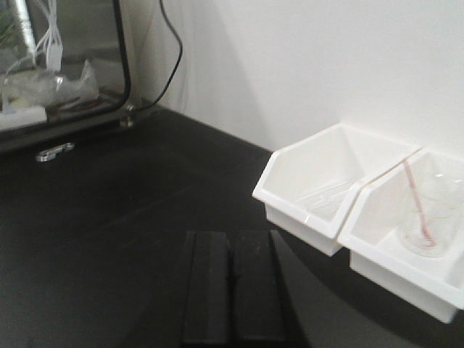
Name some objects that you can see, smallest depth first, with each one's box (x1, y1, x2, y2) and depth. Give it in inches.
1. white plastic bin: [338, 149, 464, 323]; 15.6 in
2. clear plastic cup: [397, 169, 464, 257]; 20.7 in
3. red straw: [403, 160, 436, 246]; 20.9 in
4. white plastic bin: [253, 124, 418, 256]; 25.6 in
5. white cable: [33, 0, 63, 72]; 33.9 in
6. small silver metal object: [36, 142, 75, 162]; 34.0 in
7. white cable: [0, 54, 33, 114]; 34.7 in
8. clear plastic bag: [3, 60, 99, 107]; 35.2 in

